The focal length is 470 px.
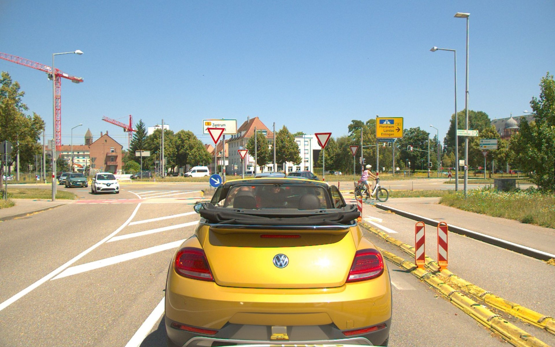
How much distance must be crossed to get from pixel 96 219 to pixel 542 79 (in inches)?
863

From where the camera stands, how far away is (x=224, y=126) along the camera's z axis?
25427mm

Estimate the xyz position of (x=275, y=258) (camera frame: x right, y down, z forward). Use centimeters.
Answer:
(-4, 59, 329)

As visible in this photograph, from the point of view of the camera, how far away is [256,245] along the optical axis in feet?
11.1

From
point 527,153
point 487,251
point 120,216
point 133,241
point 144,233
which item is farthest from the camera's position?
point 527,153

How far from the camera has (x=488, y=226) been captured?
40.6 ft

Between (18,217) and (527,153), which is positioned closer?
(18,217)

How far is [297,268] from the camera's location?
3.24 metres

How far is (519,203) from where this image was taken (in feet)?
52.9

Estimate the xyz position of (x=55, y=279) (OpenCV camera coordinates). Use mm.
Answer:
(-3334, 1521, 6877)

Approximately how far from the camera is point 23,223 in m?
15.5

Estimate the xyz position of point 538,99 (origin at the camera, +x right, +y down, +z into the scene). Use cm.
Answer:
(1286, -340, 2340)

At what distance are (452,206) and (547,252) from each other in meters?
10.0

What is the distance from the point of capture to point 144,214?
56.5 feet

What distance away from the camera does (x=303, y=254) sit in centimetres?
336

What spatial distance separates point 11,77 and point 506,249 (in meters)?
38.0

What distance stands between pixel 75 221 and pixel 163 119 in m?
56.2

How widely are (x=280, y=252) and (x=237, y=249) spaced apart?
1.04 ft

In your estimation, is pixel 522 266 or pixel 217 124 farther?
pixel 217 124

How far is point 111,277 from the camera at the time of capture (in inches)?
269

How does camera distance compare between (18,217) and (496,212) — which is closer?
(496,212)

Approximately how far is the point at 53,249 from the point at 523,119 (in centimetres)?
2300

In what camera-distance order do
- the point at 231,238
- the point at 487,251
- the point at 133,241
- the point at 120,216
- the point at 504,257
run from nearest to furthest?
the point at 231,238 → the point at 504,257 → the point at 487,251 → the point at 133,241 → the point at 120,216
